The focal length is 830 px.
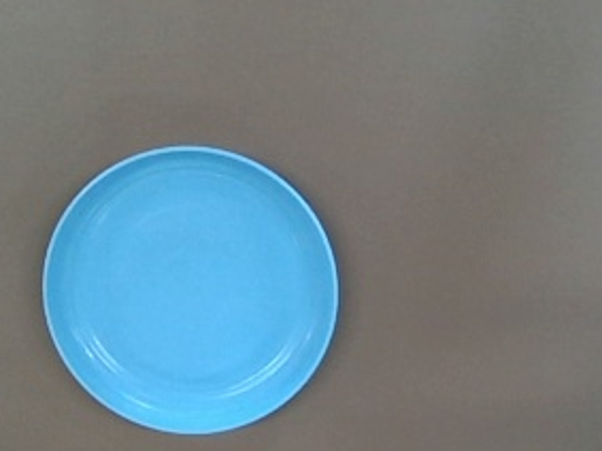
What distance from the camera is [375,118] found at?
1.855ft

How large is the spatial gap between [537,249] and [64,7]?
35.6cm

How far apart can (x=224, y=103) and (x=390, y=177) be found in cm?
12.2

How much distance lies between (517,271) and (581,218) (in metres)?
0.056

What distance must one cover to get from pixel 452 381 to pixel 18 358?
313mm

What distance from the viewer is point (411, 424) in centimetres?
59.5

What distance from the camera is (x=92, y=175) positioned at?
0.561 metres

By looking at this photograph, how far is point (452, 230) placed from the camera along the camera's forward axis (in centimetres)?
57.8

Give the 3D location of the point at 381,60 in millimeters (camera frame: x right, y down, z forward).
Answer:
(53, -107, 561)

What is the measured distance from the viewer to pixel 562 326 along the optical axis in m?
0.591

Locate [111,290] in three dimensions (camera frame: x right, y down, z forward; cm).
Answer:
(-13.1, 4.5, 56.3)

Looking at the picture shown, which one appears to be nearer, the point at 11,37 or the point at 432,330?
the point at 11,37

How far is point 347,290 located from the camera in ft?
1.904

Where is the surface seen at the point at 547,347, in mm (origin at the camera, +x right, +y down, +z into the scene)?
(178, 89, 592)

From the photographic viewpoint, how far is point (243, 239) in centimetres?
56.4

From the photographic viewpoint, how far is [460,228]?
0.578 m

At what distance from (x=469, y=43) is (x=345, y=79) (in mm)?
84

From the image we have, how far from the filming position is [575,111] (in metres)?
0.571

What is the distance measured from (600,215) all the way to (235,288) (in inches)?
10.17

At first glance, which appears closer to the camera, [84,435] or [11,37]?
[11,37]
